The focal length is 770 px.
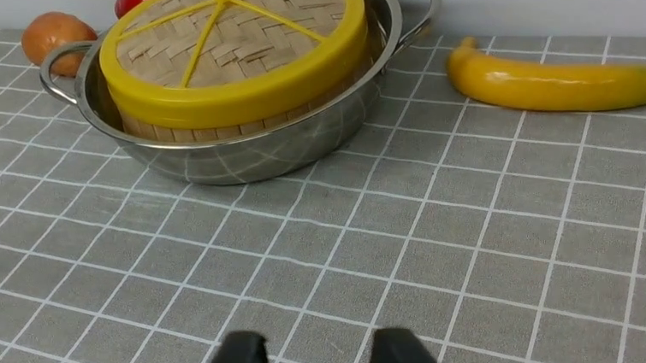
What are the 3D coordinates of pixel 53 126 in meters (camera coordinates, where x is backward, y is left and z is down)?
(-0.748, 0.263, -0.053)

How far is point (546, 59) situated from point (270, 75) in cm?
26.1

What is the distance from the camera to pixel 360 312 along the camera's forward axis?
19.60 inches

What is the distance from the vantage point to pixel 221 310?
0.522m

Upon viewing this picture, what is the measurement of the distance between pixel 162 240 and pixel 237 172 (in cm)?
7.7

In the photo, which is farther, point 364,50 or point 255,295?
point 364,50

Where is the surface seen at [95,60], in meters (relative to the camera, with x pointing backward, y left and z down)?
(-0.680, 0.201, -0.108)

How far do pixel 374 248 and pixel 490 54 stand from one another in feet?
0.838

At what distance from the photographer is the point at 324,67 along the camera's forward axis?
57.2 centimetres

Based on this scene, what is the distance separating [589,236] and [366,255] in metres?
0.145

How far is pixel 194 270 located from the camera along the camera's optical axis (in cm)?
55.7

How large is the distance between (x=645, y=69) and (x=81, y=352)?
17.99 inches

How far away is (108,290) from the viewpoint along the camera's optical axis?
55.7 centimetres

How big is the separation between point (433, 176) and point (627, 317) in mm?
178

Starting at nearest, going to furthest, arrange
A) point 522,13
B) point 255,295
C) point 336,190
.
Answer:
point 255,295, point 336,190, point 522,13

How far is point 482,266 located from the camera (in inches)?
20.06

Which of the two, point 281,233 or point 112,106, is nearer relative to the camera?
point 281,233

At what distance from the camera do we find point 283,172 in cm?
61.0

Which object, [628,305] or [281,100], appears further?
[281,100]

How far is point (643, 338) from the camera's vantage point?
0.447m

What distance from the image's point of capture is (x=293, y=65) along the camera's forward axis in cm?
56.8

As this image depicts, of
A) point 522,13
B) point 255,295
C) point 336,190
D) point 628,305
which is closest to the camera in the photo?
point 628,305

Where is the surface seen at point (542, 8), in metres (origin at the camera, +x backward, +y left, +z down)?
(-0.696, -0.193, -0.153)
